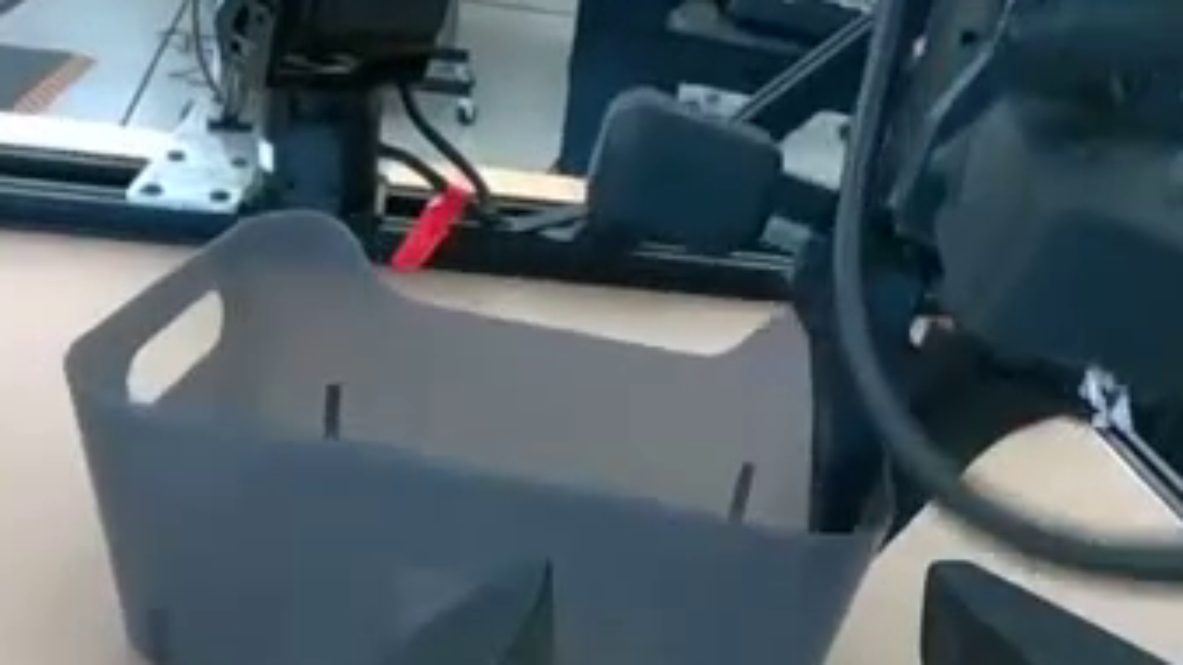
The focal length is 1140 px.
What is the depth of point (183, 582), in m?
0.289
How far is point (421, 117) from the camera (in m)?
0.540
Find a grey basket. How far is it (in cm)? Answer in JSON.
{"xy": [285, 463], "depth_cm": 26.7}
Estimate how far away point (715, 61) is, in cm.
101.6
